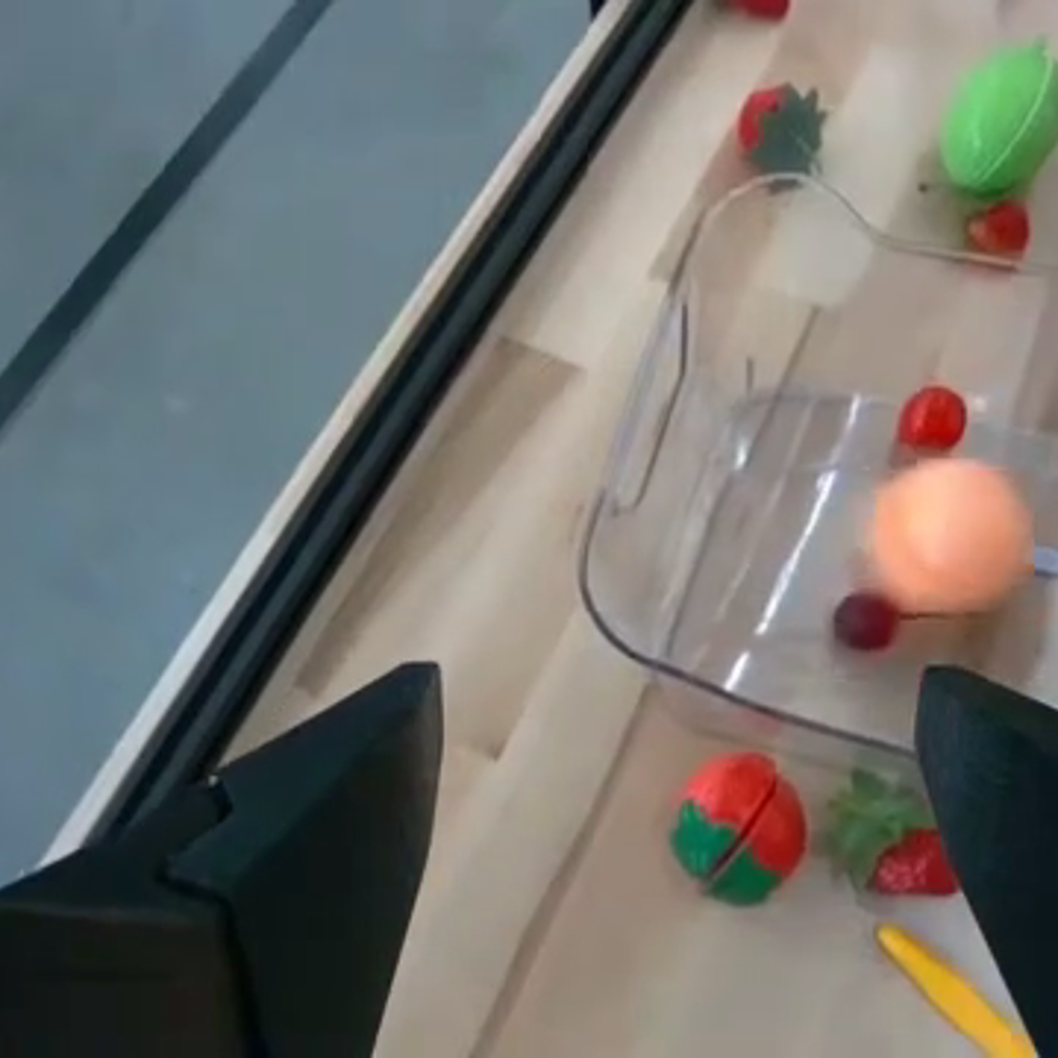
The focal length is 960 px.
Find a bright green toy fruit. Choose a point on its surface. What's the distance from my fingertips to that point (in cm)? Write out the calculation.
Where the fingertips would meet: at (684, 706), depth ≈ 11.0 cm
Bright green toy fruit: at (1006, 113), depth ≈ 38.8 cm
Ahead = object depth − fingertip depth = 38.8 − 11.0 = 27.8 cm
Right of the fingertips ≈ 15.9 cm
Down from the fingertips ≈ -19.4 cm
Total distance = √(ahead² + right² + down²) = √(27.8² + 15.9² + (-19.4)²) = 37.4 cm
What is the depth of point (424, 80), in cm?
169.1
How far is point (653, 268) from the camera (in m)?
0.427
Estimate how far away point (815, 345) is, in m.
0.401
